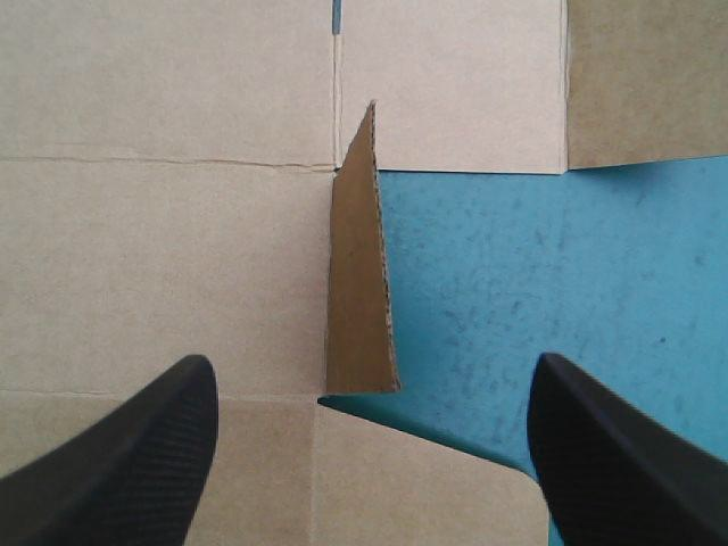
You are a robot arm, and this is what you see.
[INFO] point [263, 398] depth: 24.4 centimeters
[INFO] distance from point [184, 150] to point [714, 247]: 23.8 centimeters
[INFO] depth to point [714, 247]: 24.9 centimeters
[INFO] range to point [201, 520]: 24.1 centimeters
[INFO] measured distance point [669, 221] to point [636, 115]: 4.9 centimeters
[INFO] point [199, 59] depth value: 25.6 centimeters
